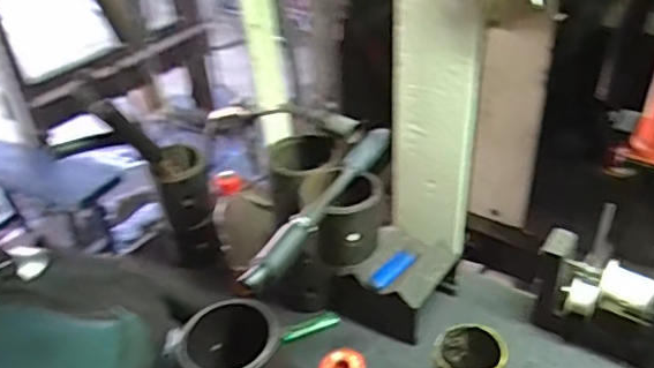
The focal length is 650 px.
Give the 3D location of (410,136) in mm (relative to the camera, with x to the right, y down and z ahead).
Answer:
(135, -72, 1059)

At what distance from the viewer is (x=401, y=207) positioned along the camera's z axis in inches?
44.98

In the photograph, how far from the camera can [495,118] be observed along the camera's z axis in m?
1.314

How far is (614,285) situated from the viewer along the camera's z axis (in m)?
0.731

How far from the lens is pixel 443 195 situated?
3.546 ft

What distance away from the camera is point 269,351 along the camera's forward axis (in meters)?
0.683

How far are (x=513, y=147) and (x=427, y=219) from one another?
336mm

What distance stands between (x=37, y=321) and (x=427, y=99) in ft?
2.043

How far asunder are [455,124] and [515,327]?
1.072ft

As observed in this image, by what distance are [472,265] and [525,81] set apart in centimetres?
47.0

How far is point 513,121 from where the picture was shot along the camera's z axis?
129.5 cm

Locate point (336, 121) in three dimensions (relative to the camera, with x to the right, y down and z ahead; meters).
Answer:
(0.013, -0.073, 0.817)

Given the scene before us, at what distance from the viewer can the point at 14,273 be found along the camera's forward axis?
79.5 cm

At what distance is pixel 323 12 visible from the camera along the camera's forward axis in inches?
91.75

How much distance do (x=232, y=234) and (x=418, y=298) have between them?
0.265 meters

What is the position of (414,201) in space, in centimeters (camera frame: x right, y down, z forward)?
(15.2, 3.3, 111.7)

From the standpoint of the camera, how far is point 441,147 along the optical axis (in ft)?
3.412

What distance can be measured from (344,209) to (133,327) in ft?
0.948
